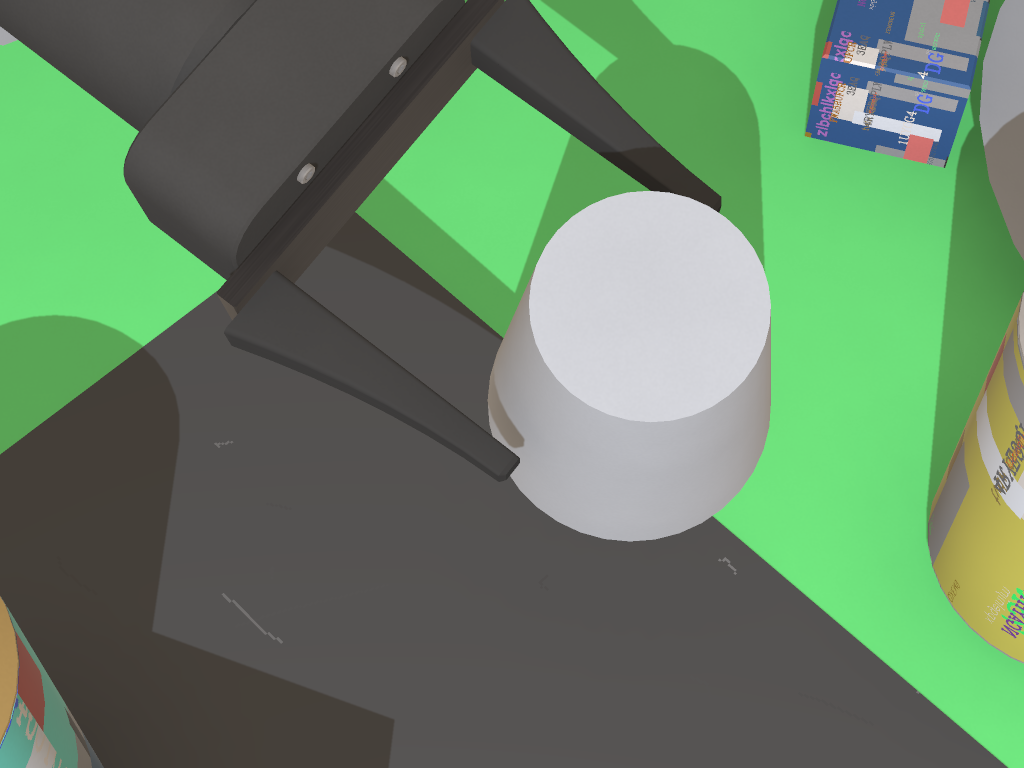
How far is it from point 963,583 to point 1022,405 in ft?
0.256

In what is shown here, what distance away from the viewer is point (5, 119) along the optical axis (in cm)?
55.8

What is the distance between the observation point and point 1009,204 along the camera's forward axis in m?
0.513

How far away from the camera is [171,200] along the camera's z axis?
407mm

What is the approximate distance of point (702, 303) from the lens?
0.376 meters

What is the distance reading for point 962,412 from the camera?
1.644ft

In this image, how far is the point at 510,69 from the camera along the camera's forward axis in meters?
0.429

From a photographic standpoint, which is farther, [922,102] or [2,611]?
[922,102]

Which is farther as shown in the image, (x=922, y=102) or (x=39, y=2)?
(x=922, y=102)

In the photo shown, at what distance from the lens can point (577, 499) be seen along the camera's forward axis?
42.8 cm

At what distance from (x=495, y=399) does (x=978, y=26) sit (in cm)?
20.0

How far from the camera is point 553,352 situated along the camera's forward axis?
1.225 ft

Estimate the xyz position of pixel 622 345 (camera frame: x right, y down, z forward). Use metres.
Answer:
(0.023, -0.008, 0.374)

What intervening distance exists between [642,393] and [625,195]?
4.4 cm

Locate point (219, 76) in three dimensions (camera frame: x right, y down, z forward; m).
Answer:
(-0.068, -0.071, 0.408)

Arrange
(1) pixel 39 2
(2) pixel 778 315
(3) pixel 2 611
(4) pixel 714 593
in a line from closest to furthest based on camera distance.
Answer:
1. (3) pixel 2 611
2. (1) pixel 39 2
3. (4) pixel 714 593
4. (2) pixel 778 315

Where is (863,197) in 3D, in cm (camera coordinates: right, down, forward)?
(10.8, -5.7, 54.1)

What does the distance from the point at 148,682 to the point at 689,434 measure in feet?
0.553

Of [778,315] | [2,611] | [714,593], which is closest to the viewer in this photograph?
[2,611]

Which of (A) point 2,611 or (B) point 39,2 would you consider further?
(B) point 39,2

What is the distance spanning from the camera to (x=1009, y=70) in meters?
0.542

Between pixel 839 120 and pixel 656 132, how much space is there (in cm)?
5.7

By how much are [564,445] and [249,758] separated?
12.3cm
